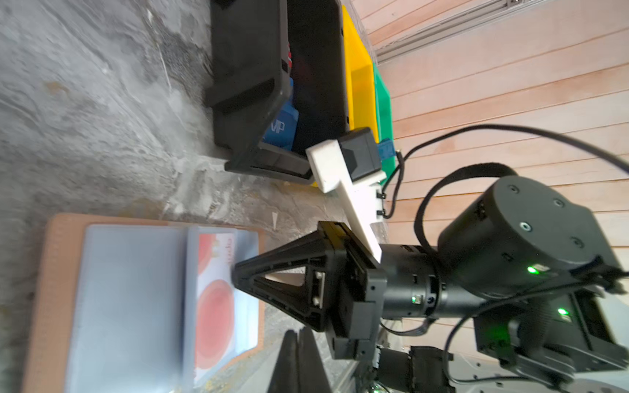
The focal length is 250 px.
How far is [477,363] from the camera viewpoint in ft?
1.310

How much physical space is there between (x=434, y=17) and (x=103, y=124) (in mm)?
868

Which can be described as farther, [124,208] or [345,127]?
[345,127]

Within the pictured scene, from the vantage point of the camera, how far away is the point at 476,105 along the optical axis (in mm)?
733

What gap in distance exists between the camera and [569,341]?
188mm

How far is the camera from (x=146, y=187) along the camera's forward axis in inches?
5.94

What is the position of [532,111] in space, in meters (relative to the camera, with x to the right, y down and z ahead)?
(0.556, -0.202, 0.678)

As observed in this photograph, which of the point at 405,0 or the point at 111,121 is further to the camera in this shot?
the point at 405,0

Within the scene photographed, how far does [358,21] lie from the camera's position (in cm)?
65.3

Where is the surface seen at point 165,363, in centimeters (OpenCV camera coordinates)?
(-9.0, 9.4, 14.1)

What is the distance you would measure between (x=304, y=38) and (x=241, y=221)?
8.15 inches

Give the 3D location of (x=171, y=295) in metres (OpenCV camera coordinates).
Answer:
(-0.090, 0.058, 0.148)

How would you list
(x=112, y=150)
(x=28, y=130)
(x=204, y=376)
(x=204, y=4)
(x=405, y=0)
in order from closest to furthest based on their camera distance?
(x=28, y=130) < (x=112, y=150) < (x=204, y=376) < (x=204, y=4) < (x=405, y=0)

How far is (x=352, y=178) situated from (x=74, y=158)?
16.2 centimetres

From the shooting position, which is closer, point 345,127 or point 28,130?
point 28,130

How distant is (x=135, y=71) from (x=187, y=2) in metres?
0.080

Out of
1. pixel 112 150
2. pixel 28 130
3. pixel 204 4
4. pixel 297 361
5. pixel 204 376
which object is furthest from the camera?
pixel 204 4

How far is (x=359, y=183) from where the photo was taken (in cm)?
17.7

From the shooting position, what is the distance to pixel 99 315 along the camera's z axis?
0.377ft

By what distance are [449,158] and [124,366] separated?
2.717 ft

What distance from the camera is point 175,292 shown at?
15.0 centimetres

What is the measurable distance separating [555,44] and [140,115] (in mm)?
918

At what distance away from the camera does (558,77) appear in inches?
25.87
